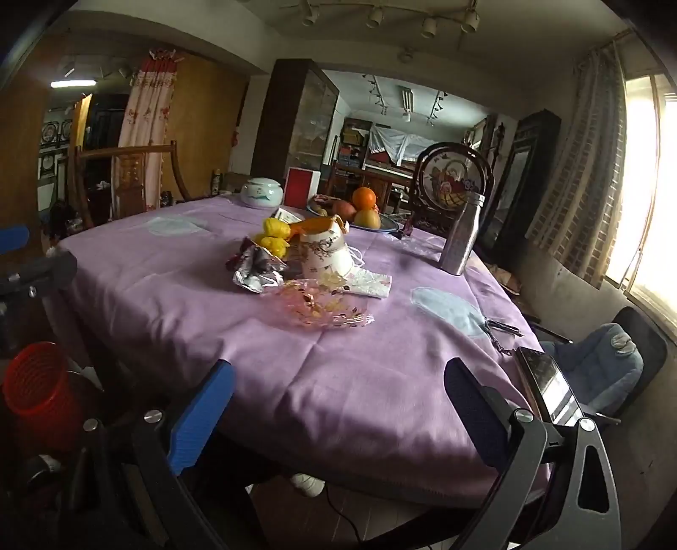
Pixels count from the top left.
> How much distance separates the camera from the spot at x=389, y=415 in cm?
20.6
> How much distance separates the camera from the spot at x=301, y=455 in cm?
17.1
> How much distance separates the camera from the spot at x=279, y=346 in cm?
25.6
